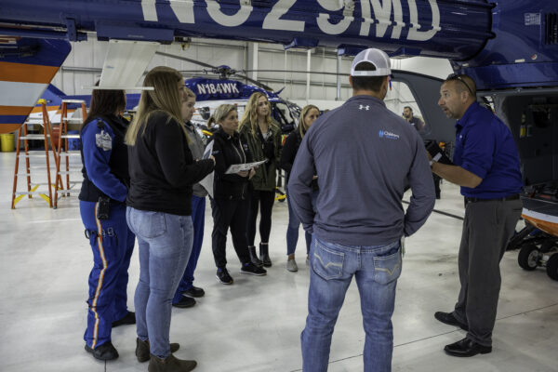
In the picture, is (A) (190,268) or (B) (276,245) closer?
(A) (190,268)

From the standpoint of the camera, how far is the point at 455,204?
7562 mm

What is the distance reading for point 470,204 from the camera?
8.56ft

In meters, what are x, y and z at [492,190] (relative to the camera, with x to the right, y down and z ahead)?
(1.26, 0.02, 2.49)

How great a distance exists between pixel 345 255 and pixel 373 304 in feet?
0.81

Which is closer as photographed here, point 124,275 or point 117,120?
point 117,120

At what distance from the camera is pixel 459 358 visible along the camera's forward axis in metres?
2.55

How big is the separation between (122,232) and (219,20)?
51.1 inches

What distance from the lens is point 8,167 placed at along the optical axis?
39.4ft

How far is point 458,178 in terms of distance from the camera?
236 cm

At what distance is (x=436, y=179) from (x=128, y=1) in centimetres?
604

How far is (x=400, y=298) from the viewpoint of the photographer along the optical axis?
3434mm

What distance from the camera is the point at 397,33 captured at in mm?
2648

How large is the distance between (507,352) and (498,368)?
0.24 m

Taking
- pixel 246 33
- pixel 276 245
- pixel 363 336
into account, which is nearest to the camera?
pixel 246 33

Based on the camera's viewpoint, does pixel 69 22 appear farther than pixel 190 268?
No

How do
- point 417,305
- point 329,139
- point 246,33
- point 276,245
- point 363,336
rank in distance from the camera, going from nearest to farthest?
point 329,139, point 246,33, point 363,336, point 417,305, point 276,245

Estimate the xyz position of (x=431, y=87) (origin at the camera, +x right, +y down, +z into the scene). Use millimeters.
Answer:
(1194, -770, 3318)

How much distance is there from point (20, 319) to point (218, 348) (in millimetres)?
1473

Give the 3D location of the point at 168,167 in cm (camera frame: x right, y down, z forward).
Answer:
(-51, -8, 196)

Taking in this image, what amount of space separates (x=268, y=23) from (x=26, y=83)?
1.42m

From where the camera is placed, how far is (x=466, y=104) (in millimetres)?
2568

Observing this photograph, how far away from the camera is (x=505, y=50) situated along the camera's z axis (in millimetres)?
2971
